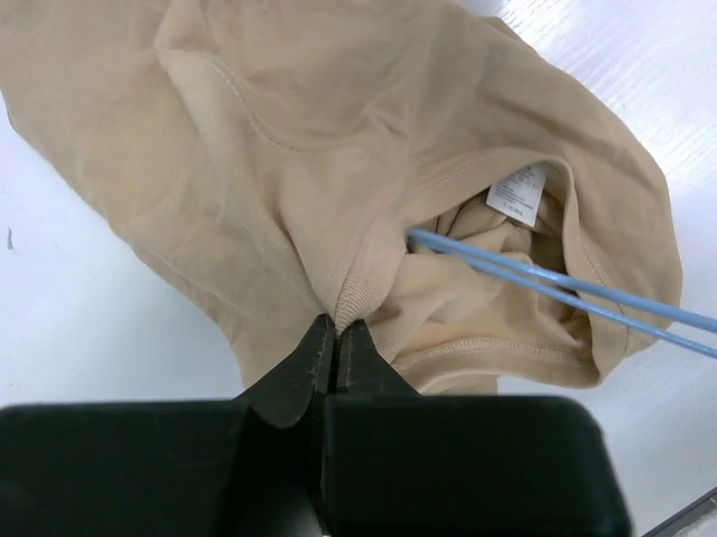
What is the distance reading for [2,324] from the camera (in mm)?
287

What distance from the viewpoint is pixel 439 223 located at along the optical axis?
0.221 metres

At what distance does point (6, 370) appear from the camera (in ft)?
0.966

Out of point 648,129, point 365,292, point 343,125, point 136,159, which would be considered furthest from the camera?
point 648,129

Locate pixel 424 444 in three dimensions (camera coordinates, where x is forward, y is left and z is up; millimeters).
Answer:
(32, -4, -13)

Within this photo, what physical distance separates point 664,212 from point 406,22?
0.160 metres

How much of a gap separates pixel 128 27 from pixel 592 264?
27.5 centimetres

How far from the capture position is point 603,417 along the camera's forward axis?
0.310 m

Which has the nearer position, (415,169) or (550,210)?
(415,169)

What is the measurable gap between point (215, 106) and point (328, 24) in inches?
2.76

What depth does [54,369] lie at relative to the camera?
0.968ft

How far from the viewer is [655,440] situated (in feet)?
1.033

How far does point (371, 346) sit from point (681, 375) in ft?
0.978

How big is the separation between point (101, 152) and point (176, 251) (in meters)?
0.073

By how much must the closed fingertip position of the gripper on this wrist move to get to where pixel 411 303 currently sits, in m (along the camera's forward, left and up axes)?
(0.016, -0.025, 0.005)

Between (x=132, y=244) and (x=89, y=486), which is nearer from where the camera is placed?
(x=89, y=486)

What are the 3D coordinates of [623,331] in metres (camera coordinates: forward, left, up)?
(0.224, -0.134, -0.032)

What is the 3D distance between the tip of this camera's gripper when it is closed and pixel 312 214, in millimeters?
40

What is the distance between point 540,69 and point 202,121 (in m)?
0.164

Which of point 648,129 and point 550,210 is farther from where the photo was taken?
point 648,129

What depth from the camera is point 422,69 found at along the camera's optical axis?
210 mm

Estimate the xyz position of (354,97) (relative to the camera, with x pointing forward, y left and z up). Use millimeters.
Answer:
(207, 4, 81)

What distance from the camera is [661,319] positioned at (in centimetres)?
22.8

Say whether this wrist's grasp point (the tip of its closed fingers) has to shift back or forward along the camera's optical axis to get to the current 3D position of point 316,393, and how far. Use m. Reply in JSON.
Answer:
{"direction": "back", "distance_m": 0.069}

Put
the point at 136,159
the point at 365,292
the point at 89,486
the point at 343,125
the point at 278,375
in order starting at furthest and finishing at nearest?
1. the point at 136,159
2. the point at 343,125
3. the point at 365,292
4. the point at 278,375
5. the point at 89,486

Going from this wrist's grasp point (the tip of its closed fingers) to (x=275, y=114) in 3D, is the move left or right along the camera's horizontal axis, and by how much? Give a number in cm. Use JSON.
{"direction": "left", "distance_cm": 3.3}

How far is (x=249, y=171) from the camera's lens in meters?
0.184
